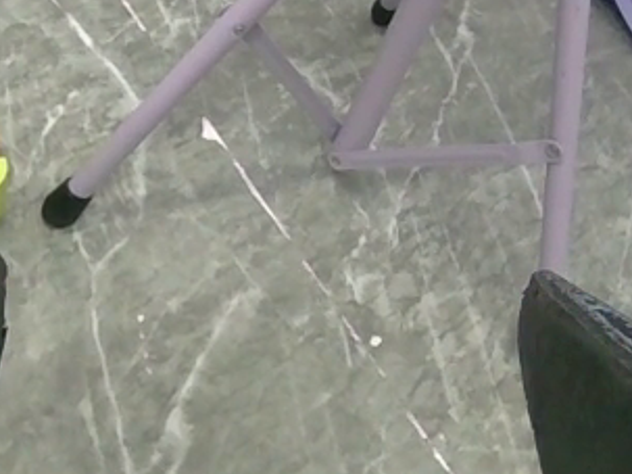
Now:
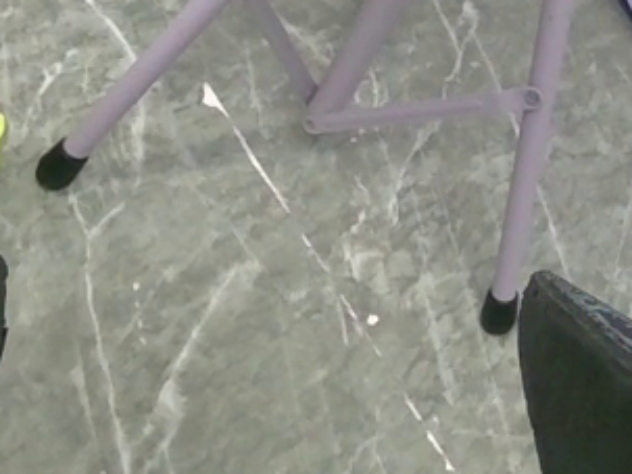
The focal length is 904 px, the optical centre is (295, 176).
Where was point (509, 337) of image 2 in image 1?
[513, 350]
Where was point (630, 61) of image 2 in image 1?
[628, 74]
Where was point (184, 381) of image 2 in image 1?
[190, 408]
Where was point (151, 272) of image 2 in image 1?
[155, 304]
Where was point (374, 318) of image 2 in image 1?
[377, 339]
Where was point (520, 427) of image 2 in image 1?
[526, 441]
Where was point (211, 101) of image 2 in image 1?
[210, 134]
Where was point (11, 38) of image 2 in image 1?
[14, 84]
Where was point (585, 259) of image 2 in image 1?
[588, 272]
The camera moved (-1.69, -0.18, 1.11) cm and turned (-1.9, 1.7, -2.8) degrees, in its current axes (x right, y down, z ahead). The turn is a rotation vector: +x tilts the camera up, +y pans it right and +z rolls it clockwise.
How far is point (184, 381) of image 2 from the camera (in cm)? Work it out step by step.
Same point in image 1: (190, 408)
Lens distortion: small
Without the rotation = (190, 408) rotated by (1.9, -1.7, 2.8) degrees = (153, 371)
Shift in x = 153 - 184 = -31 px
Pixels from centre = 153 - 295 = -142 px
Depth = (focal length · move right - pixels from centre · move ahead) / shift = (904 · (-1.69) - (-142) · 1.11) / (-31) = (-1527.76 - (-157.62)) / (-31) = -1370.14 / (-31) = 44.2 cm
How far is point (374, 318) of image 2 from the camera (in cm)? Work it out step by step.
Same point in image 1: (377, 339)
Lens distortion: small
Without the rotation = (377, 339) rotated by (1.9, -1.7, 2.8) degrees = (342, 311)
Shift in x = 342 - 374 = -32 px
Pixels from centre = 342 - 295 = 47 px
Depth = (focal length · move right - pixels from centre · move ahead) / shift = (904 · (-1.69) - 47 · 1.11) / (-32) = (-1527.76 - 52.17) / (-32) = -1579.93 / (-32) = 49.4 cm
